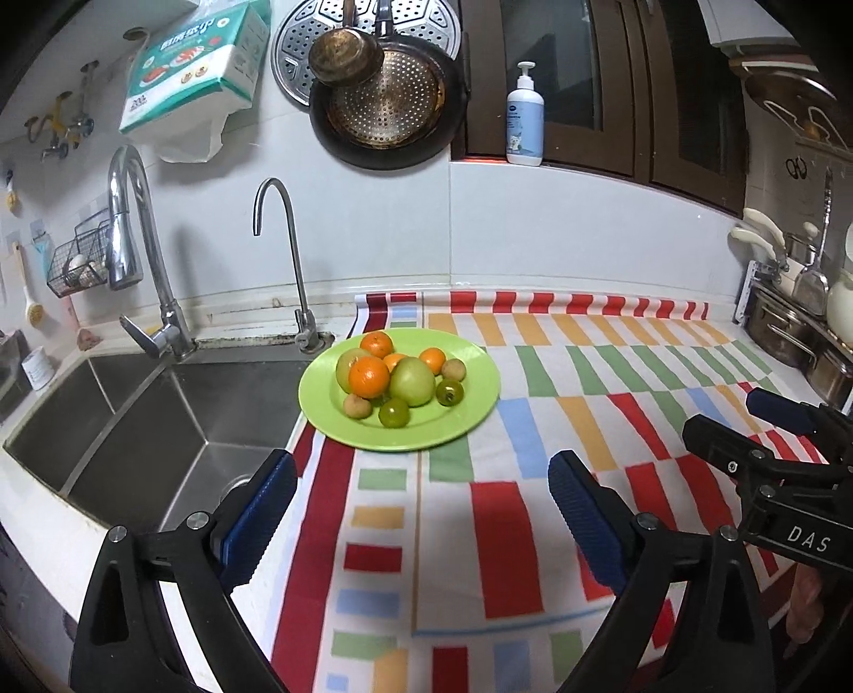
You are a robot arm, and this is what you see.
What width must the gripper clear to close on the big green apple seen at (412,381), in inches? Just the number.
1.9
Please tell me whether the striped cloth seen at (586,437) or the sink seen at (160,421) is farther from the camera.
sink
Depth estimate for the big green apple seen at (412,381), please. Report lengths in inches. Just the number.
12.5
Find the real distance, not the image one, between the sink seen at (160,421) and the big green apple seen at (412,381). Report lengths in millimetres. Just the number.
479
